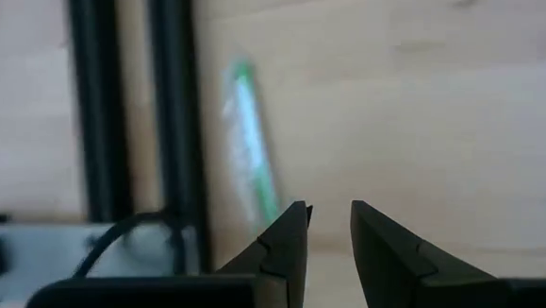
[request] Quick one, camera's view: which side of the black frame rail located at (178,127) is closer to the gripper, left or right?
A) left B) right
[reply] B
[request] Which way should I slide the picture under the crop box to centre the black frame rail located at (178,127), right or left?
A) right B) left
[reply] A
